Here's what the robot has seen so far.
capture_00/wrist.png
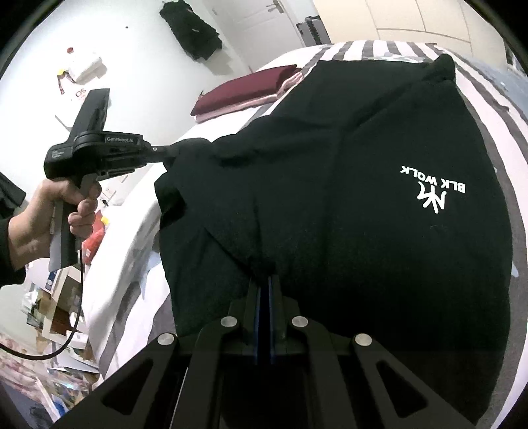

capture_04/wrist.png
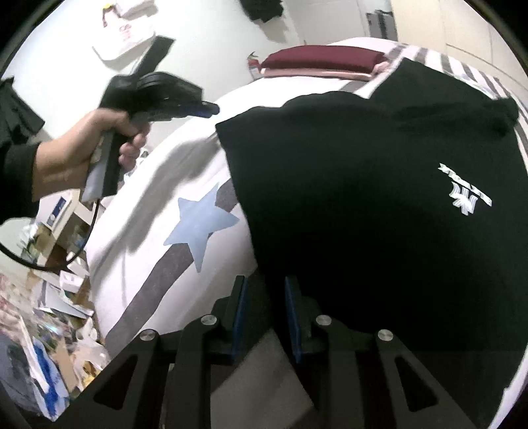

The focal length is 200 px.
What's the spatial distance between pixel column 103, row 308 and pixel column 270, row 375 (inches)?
9 inches.

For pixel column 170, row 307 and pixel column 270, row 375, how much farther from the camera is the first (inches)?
2 inches.

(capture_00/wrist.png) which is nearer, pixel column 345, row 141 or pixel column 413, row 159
Pixel column 413, row 159.

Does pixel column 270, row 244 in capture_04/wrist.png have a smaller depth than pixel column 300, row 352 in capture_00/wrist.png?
No.

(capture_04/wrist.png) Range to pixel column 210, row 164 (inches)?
11 inches.

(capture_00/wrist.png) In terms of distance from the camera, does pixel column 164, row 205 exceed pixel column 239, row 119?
No.

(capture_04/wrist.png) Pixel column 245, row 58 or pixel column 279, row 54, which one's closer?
Pixel column 279, row 54.

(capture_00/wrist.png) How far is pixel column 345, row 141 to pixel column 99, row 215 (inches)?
60 inches.

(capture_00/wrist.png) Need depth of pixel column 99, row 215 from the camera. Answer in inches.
43 inches.

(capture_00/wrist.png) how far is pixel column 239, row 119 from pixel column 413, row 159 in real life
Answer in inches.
14 inches.

